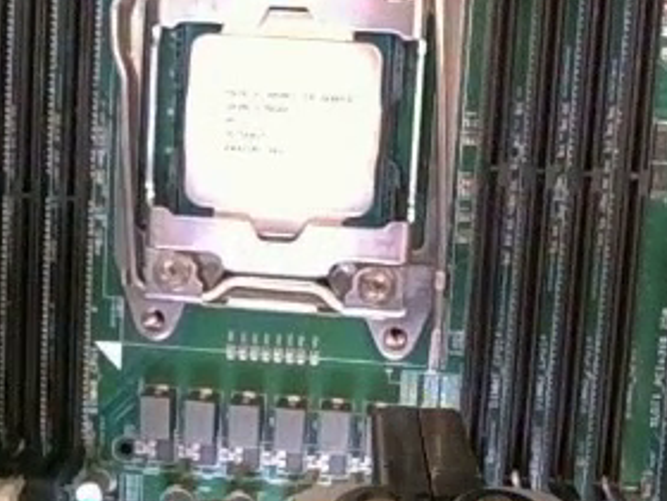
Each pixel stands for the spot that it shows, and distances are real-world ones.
Straight-line distance, pixel <649, 34> to pixel <225, 270>: 108 mm.
The segment joining pixel <67, 344> and pixel <270, 122> has a length of 72 mm.
From where the picture was taken, pixel <225, 270> is about 217 mm away.
